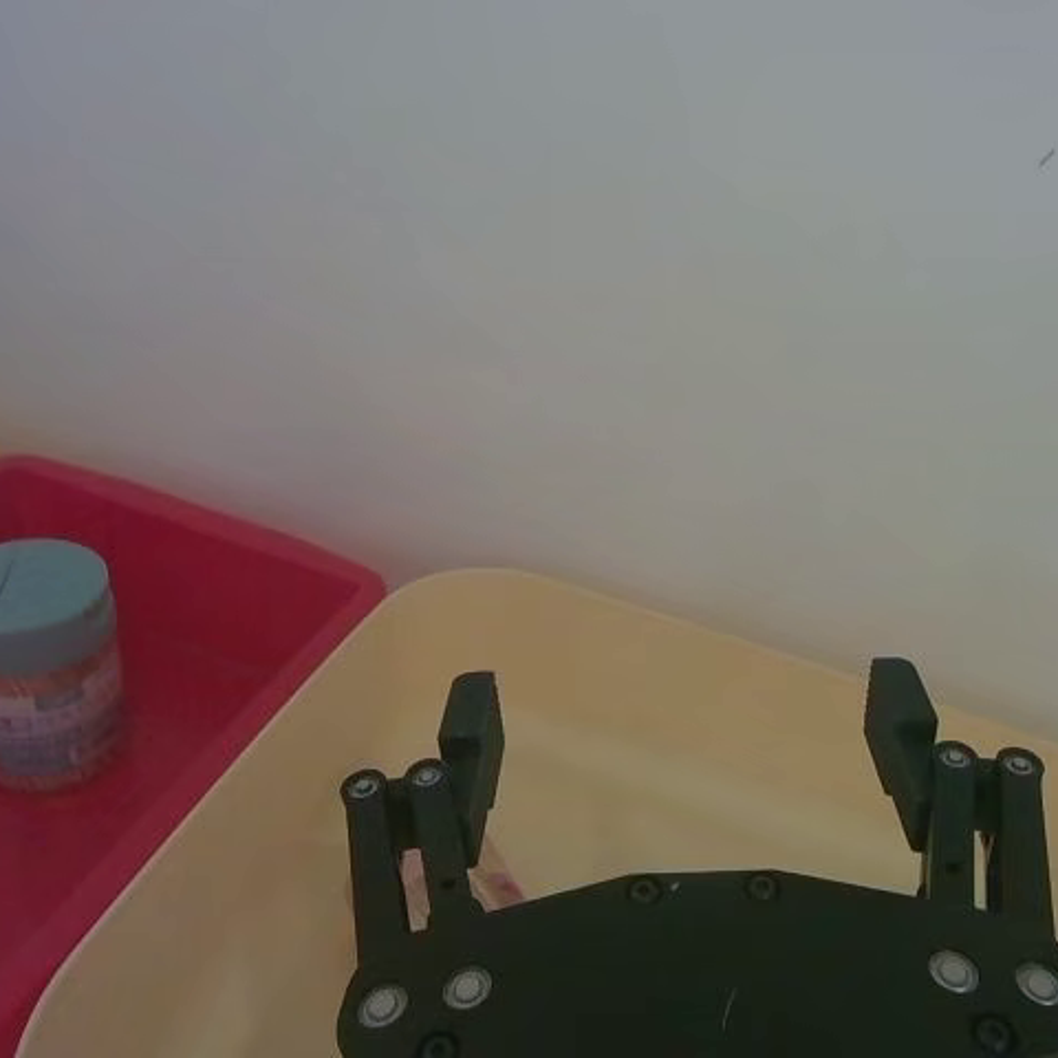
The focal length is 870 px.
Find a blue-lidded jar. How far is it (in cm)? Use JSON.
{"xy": [25, 605], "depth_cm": 26.7}
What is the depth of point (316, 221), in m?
0.328
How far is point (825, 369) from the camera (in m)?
0.309
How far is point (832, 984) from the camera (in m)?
0.100
